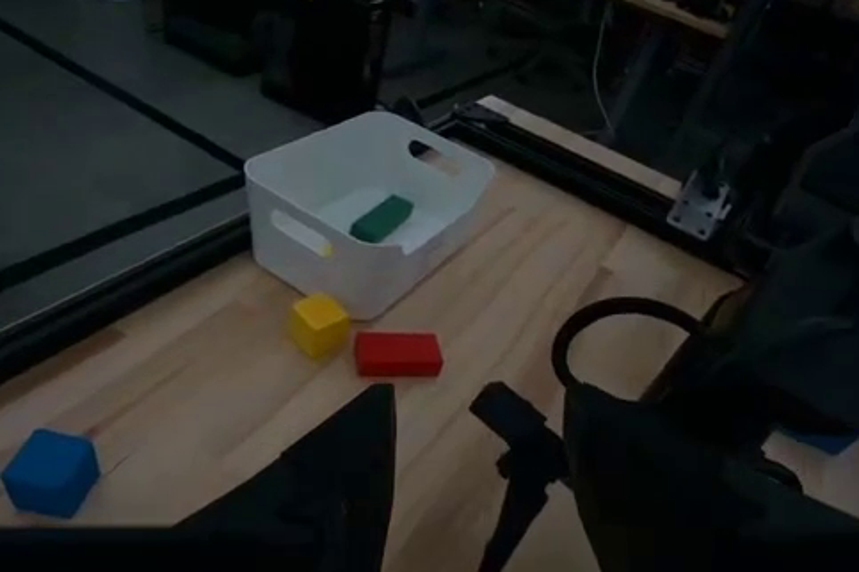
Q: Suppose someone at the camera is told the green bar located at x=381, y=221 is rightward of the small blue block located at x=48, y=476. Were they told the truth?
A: Yes
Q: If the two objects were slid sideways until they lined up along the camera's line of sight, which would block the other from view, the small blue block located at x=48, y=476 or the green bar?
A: The small blue block
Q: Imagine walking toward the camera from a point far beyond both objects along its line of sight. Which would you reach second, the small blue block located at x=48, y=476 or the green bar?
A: The small blue block
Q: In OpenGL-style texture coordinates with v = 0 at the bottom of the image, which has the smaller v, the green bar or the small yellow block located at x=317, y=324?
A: The small yellow block
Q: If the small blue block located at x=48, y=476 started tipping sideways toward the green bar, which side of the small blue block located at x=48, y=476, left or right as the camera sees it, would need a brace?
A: Right
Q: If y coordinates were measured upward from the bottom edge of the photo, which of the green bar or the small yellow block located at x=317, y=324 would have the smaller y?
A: The small yellow block
